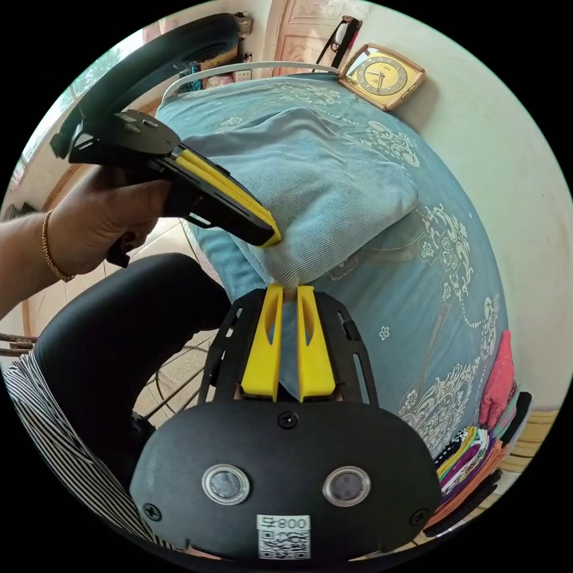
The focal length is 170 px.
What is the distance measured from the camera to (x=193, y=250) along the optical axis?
91.9 cm

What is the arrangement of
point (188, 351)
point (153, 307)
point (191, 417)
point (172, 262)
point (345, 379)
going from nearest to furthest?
point (191, 417) < point (345, 379) < point (153, 307) < point (172, 262) < point (188, 351)

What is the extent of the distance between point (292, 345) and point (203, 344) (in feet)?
2.73

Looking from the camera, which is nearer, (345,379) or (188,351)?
(345,379)

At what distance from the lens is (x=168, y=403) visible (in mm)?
768

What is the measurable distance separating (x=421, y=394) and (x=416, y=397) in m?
0.02

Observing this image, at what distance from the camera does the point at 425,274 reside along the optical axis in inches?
12.09

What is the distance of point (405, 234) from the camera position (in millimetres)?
330

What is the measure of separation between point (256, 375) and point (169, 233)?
1.26 meters

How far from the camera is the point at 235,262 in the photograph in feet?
0.83

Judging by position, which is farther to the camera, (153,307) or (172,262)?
(172,262)

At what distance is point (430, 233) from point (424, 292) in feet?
0.58

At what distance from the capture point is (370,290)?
0.29 meters

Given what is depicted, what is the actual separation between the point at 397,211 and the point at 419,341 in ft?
0.91

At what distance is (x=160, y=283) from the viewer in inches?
8.69

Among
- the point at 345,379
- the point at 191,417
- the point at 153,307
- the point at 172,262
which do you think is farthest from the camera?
the point at 172,262

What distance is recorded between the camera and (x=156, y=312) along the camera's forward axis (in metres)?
0.21

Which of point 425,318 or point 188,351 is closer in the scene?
point 425,318

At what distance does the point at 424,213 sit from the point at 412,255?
0.18m

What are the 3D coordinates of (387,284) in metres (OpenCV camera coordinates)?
(0.199, -0.013, 0.301)

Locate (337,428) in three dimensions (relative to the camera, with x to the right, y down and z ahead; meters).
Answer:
(0.016, 0.044, 0.041)

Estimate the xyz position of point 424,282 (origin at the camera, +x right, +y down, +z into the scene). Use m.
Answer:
(0.306, -0.019, 0.303)

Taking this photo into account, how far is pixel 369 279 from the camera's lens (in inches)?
11.74
